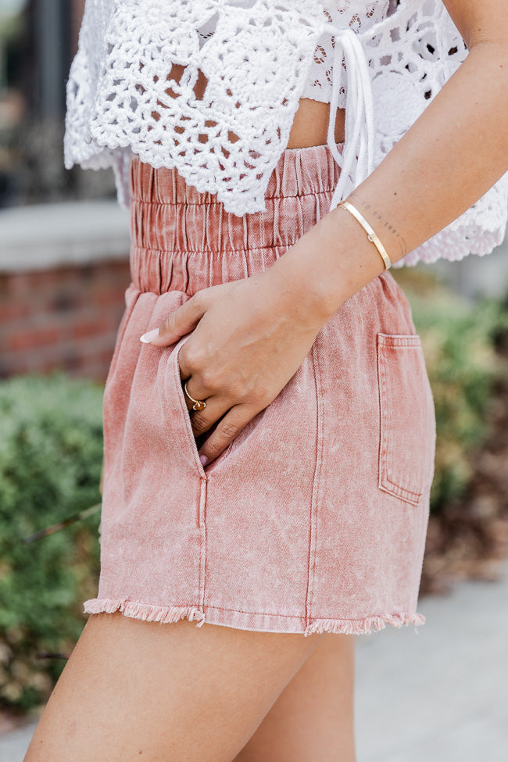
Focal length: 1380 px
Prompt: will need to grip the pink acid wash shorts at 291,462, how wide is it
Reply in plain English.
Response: It's about 34.6 centimeters across.

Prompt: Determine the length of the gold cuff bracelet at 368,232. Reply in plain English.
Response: Best guess, 5.8 centimeters.

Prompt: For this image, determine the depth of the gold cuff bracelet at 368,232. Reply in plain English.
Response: Roughly 102.1 centimeters from the viewpoint.

